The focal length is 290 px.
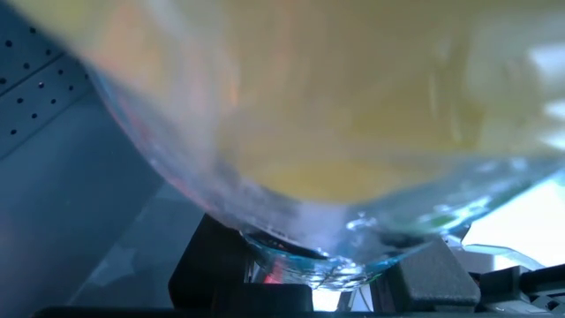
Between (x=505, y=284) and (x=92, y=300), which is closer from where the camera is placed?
(x=92, y=300)

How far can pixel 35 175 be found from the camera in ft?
0.932

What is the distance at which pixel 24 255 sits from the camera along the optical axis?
24.7 cm

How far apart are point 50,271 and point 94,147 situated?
127 millimetres

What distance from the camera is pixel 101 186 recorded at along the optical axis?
29.1 centimetres

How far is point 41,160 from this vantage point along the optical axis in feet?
0.960

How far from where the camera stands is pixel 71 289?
240 millimetres

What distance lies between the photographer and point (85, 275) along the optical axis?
0.247 meters

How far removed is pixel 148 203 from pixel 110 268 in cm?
6.5

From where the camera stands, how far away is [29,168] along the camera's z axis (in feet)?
0.939

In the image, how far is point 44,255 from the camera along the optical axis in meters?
0.250

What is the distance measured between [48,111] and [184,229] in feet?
0.620

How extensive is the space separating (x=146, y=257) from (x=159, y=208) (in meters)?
0.048

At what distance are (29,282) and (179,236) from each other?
11.8cm

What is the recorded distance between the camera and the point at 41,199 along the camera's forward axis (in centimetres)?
27.4

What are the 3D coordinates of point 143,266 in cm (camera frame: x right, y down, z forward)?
(-12.3, 9.2, 25.9)

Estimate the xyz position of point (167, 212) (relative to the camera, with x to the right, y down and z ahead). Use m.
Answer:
(-0.114, 0.050, 0.291)

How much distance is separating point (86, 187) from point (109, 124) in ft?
0.273

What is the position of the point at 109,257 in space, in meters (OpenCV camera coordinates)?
(-0.152, 0.084, 0.257)
